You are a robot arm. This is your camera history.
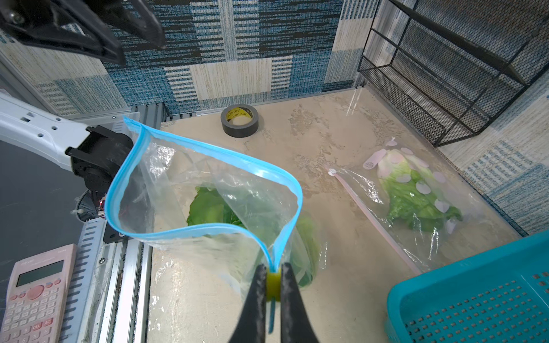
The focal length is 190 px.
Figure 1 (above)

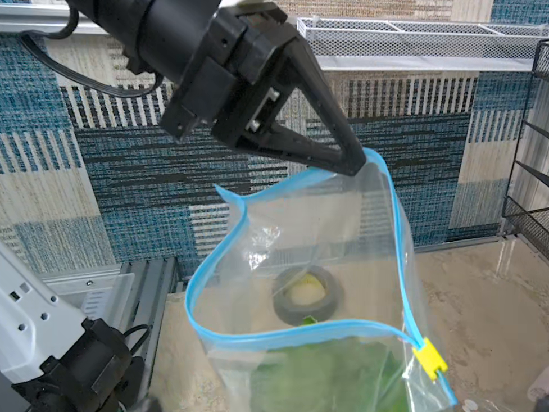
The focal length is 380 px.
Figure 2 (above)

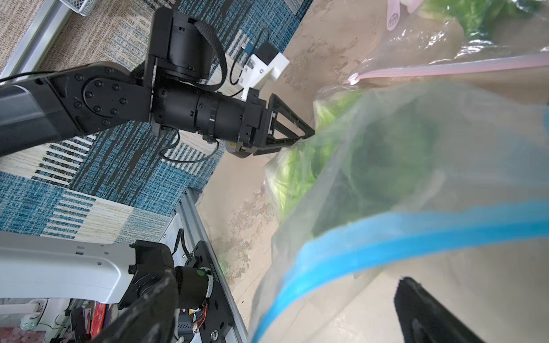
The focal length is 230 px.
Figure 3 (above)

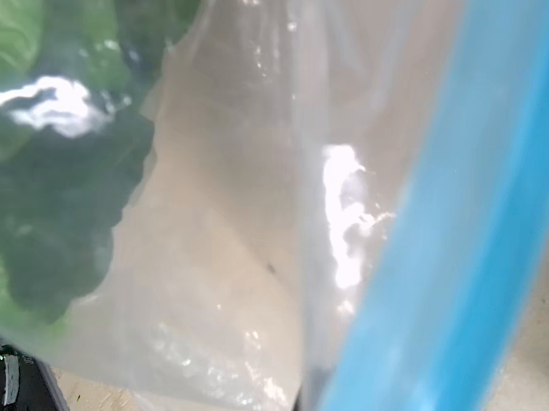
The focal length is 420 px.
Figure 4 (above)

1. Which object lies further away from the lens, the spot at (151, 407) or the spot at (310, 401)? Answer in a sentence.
The spot at (151, 407) is the more distant one.
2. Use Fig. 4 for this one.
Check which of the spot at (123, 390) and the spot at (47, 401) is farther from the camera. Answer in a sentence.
The spot at (47, 401) is more distant.
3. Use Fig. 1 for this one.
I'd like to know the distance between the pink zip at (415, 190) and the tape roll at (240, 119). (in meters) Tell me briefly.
Close to 0.463 meters.
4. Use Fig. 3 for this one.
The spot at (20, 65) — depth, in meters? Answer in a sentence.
I'd say 0.428 meters.
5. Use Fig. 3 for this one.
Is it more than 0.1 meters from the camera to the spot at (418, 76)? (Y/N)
Y
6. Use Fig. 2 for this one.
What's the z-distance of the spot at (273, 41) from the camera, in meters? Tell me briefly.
0.194 meters or so.
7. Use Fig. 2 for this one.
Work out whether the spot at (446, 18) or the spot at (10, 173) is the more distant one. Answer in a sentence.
The spot at (10, 173) is deeper.
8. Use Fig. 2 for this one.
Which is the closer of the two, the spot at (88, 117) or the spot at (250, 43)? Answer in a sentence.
Pretty sure it's the spot at (250, 43).
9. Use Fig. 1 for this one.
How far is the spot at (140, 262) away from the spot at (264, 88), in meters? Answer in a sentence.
That's roughly 0.584 meters.
